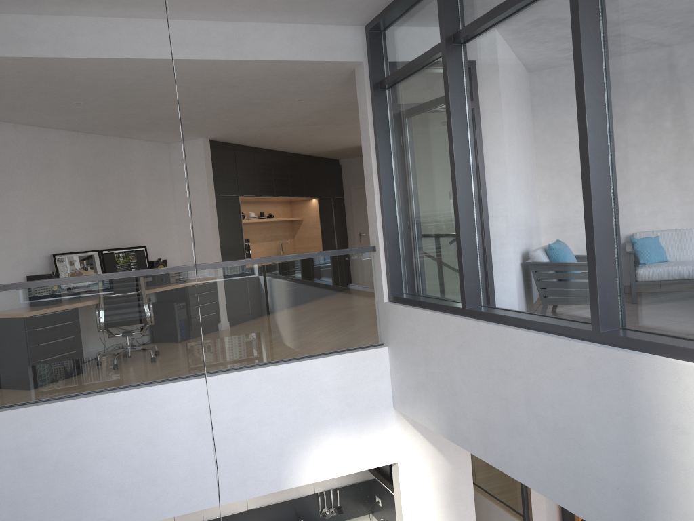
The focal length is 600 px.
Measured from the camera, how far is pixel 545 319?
3436mm

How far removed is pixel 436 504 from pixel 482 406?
6.65ft

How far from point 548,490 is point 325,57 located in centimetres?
370

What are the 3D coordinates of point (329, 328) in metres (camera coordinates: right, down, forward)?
(-0.16, 0.59, 5.25)

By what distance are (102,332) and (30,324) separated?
19.7 inches

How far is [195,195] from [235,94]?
2.78 m

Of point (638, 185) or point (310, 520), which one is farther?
point (310, 520)

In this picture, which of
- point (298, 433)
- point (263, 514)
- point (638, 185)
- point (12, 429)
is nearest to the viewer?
point (638, 185)

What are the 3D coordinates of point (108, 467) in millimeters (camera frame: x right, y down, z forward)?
(-1800, 1560, 4542)

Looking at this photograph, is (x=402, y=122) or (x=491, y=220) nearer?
(x=491, y=220)

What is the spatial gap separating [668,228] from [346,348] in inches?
123

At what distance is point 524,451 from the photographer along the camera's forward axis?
3588mm

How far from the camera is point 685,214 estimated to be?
102 inches

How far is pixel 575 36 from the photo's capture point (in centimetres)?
292

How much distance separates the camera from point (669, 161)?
264 cm

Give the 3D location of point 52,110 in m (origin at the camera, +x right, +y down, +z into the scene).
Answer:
(-2.92, -1.49, 5.96)

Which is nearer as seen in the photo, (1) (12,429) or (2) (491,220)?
(2) (491,220)

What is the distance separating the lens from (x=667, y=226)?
269 cm

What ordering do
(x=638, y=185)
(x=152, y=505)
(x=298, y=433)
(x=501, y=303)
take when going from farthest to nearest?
(x=298, y=433) > (x=152, y=505) > (x=501, y=303) > (x=638, y=185)

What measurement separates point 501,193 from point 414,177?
1.20 metres

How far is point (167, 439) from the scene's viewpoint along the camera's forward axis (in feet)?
15.4

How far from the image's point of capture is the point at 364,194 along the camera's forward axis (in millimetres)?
12342

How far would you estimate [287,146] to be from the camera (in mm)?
9948
